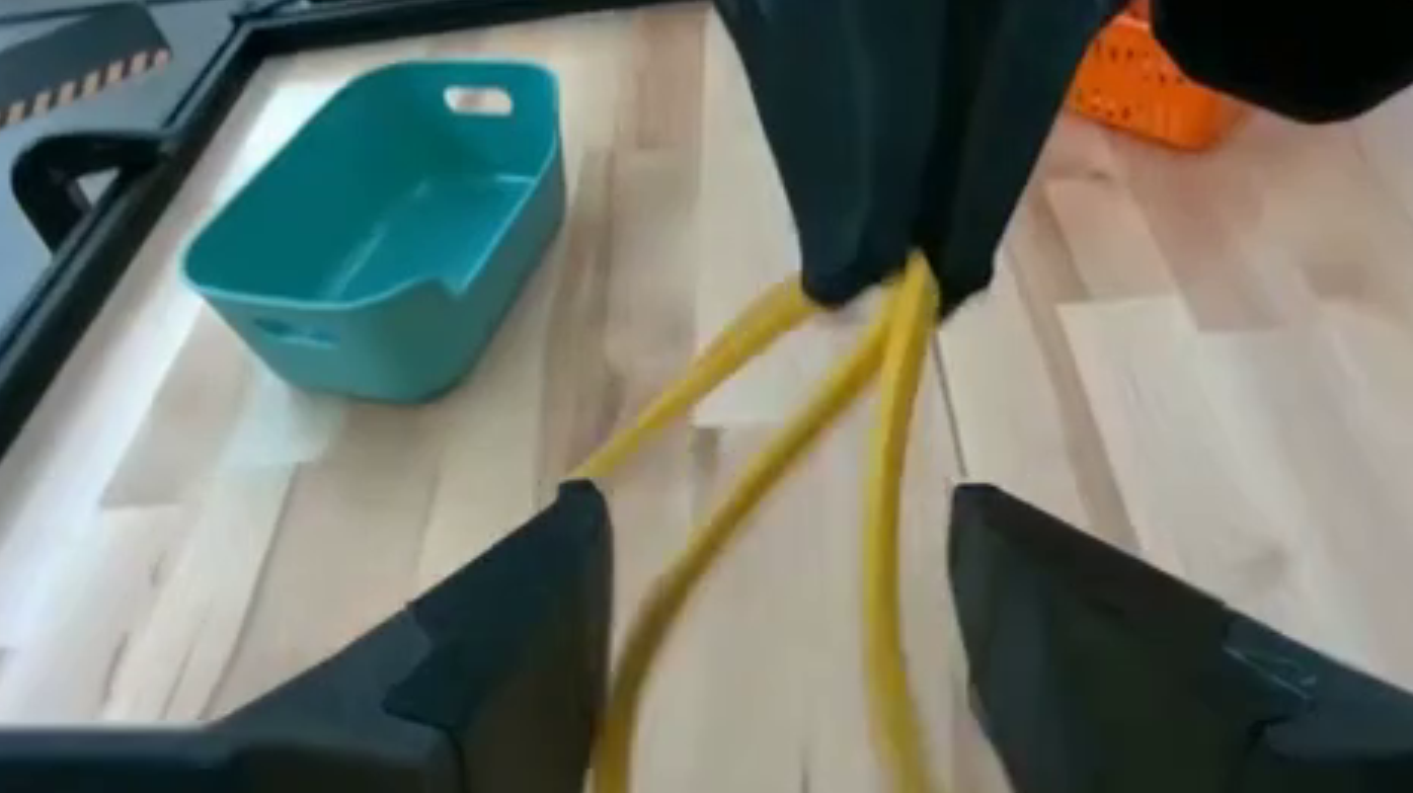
Side to side, the width of the teal basket seen at <360, 265> is about sixteen centimetres.
Measured from the camera, the orange basket seen at <1134, 95> is forty centimetres away.
The teal basket seen at <360, 265> has a depth from the camera of forty-three centimetres.
